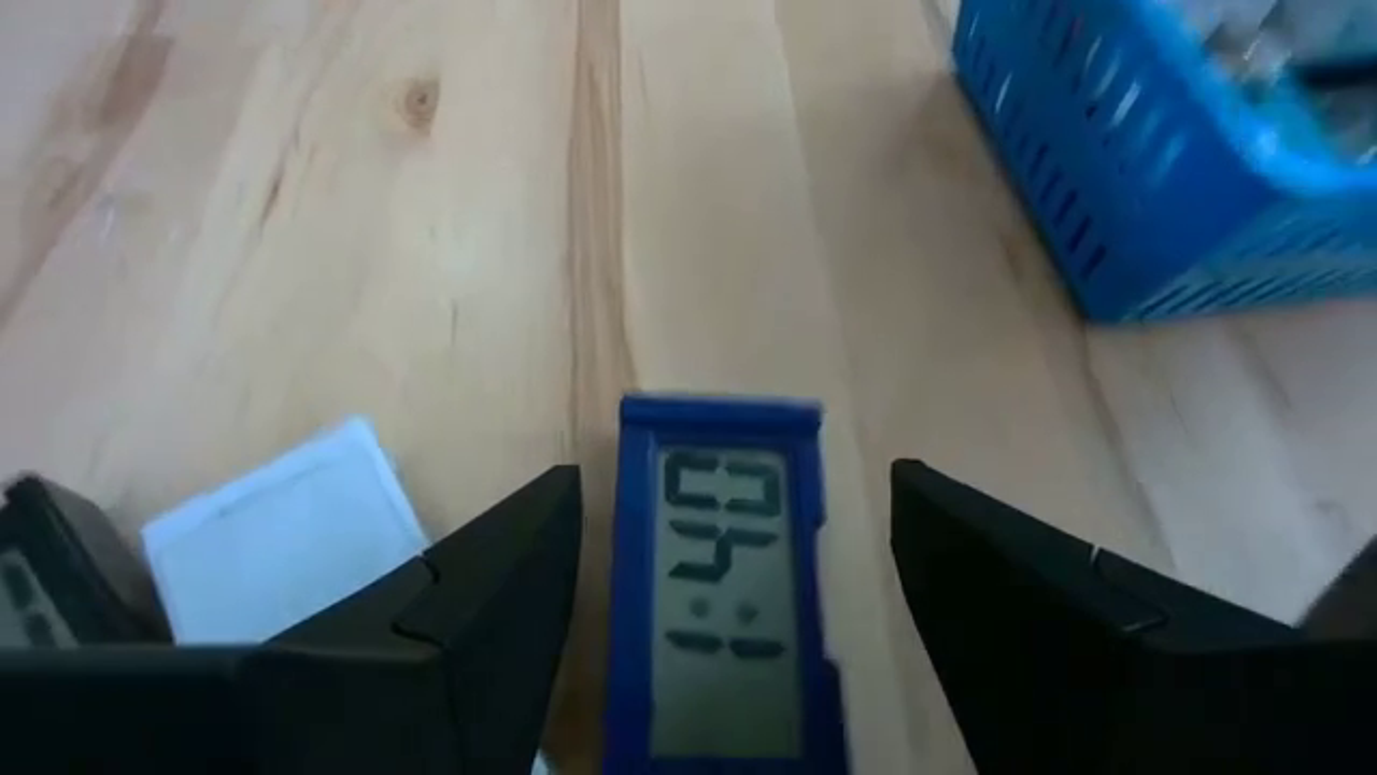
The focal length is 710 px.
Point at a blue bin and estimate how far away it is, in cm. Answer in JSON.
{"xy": [1201, 222], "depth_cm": 11.4}
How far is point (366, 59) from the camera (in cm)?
17.3
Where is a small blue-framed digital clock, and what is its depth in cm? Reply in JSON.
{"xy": [724, 692], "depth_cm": 10.0}
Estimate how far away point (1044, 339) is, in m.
0.149
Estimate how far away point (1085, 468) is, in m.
0.135
